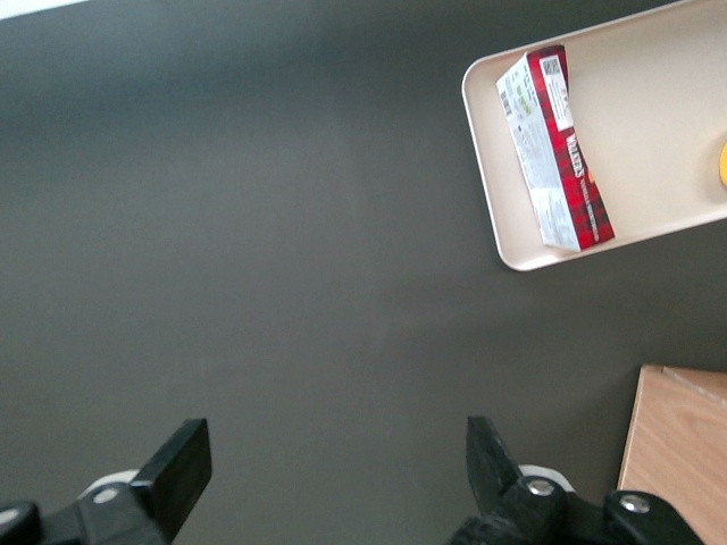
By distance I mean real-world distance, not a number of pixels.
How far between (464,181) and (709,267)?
1.123 feet

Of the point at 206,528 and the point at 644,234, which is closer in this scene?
the point at 644,234

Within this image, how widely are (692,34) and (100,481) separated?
973 mm

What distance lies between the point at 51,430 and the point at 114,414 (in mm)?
93

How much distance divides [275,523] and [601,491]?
1.526 ft

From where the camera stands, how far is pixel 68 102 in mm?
547

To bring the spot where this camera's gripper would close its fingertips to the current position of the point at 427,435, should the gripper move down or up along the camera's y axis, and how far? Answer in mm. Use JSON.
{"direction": "down", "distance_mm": 165}

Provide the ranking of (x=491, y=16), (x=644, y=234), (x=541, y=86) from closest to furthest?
(x=541, y=86) → (x=491, y=16) → (x=644, y=234)

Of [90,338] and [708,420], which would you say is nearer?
[708,420]

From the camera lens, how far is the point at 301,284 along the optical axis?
58.0 cm

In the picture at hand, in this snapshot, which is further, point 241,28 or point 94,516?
point 241,28

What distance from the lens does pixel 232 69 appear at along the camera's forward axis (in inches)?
21.27

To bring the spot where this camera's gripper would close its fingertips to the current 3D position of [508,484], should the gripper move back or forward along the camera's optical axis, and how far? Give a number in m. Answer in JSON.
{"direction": "back", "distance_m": 0.055}

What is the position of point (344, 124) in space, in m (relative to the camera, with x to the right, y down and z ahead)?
(-0.027, -0.193, 0.549)

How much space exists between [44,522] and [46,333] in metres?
0.609

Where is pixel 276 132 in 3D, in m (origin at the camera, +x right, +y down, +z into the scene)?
(-0.113, -0.183, 0.551)

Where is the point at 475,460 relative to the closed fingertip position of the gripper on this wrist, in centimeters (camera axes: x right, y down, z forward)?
(4.5, 0.3, -3.1)

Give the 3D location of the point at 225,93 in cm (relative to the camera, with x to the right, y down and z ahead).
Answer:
(-17.5, -23.0, 54.4)

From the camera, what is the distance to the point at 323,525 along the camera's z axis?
0.630 m

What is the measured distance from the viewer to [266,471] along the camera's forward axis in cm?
61.8

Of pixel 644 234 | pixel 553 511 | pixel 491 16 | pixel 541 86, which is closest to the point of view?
pixel 553 511

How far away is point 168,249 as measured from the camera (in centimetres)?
57.4

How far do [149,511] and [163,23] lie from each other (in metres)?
0.594

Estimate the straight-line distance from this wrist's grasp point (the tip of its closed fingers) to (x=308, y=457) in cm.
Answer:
49.7

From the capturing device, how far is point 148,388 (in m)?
0.602

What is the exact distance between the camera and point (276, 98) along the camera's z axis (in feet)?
1.789

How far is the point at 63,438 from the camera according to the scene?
24.17 inches
